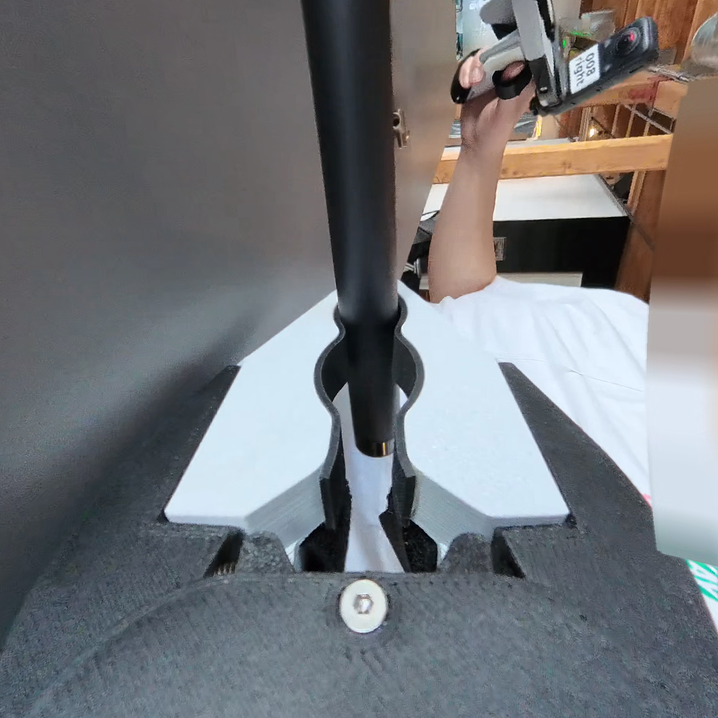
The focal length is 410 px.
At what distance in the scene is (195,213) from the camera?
9.3 cm

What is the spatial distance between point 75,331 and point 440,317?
8.1 cm

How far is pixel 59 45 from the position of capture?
0.06 m

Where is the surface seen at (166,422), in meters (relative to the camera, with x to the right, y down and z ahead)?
(-0.041, 0.013, 0.090)

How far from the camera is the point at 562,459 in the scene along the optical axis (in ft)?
0.24

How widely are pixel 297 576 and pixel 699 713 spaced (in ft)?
0.16

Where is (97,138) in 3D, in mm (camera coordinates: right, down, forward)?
(-44, -38, 68)

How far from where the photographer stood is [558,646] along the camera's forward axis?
4.9 centimetres

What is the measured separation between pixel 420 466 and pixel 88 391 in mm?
58

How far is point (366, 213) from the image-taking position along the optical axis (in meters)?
0.09

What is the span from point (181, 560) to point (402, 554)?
15.5 centimetres

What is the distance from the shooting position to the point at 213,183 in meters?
0.10

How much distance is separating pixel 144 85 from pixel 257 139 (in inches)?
1.65

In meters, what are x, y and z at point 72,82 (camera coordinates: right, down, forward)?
(-0.045, -0.044, 0.063)

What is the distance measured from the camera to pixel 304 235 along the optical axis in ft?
0.49

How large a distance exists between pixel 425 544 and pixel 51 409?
0.532ft

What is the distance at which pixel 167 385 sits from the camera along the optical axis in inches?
3.50

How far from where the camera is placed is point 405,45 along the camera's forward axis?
1.034ft
